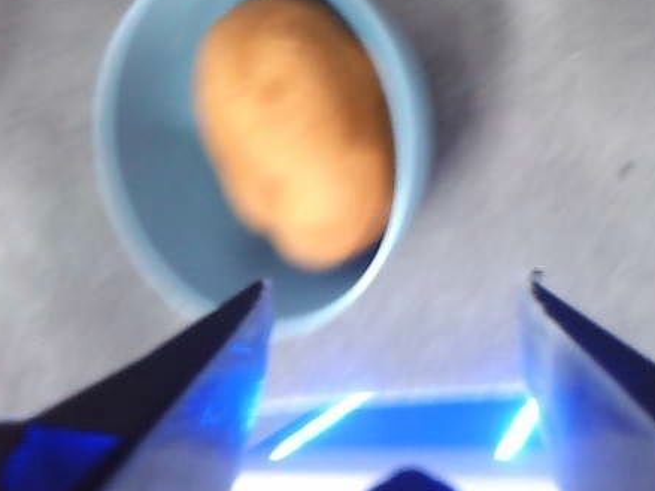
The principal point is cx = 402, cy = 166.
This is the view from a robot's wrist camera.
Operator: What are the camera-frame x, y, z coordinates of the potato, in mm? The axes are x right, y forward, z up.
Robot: (-33, 199, 20)
